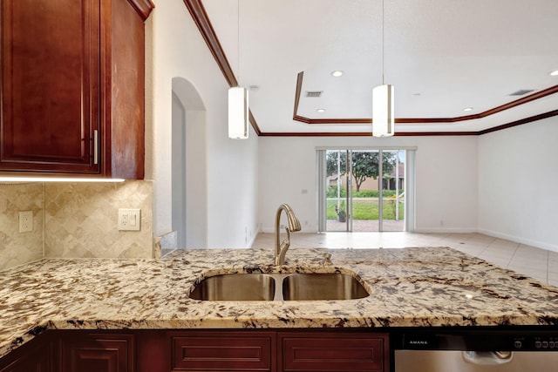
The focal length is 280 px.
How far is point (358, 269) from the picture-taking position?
1.35 meters

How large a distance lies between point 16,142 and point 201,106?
5.09 feet

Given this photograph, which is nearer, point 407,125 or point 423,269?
point 423,269

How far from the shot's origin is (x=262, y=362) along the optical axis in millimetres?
905

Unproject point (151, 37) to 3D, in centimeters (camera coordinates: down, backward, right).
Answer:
(-81, -154, -70)

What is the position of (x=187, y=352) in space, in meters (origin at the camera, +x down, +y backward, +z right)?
(0.53, -0.90, -0.29)

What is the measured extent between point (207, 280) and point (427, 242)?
238 inches

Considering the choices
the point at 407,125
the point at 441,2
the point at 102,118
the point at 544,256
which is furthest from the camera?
the point at 407,125

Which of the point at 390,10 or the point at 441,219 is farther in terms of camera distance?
the point at 441,219

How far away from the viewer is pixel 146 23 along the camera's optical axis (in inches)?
61.1

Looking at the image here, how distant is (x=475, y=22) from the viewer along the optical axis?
2332 mm

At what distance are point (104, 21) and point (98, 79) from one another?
0.25 meters

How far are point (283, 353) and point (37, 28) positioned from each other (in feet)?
4.86

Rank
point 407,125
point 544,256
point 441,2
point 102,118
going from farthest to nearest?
point 407,125 → point 544,256 → point 441,2 → point 102,118

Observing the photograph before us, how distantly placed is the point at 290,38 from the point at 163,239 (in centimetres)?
205

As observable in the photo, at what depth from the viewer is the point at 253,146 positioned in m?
6.20

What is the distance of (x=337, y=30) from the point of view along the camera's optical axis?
8.02ft

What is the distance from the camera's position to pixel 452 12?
7.23 ft

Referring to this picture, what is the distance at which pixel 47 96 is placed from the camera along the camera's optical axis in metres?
1.09

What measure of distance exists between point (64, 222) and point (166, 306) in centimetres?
102

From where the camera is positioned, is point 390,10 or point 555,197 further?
point 555,197

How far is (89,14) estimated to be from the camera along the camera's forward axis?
3.83ft

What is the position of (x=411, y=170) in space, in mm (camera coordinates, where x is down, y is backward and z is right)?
(-409, -7359, 3441)
